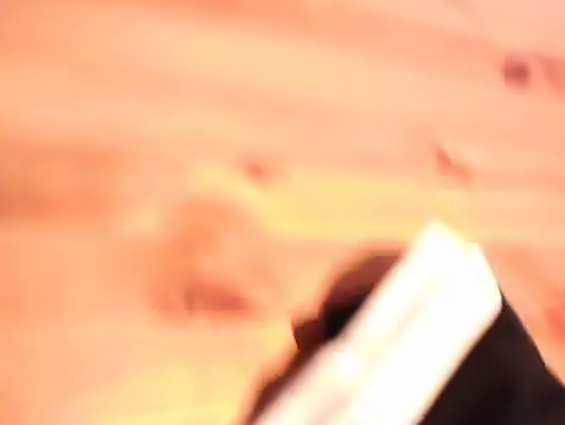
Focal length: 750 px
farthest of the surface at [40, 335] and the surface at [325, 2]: The surface at [325, 2].
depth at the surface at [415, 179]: 49.1cm.
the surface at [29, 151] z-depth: 37.8cm.
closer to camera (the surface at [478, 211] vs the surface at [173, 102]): The surface at [173, 102].
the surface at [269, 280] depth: 39.9cm.
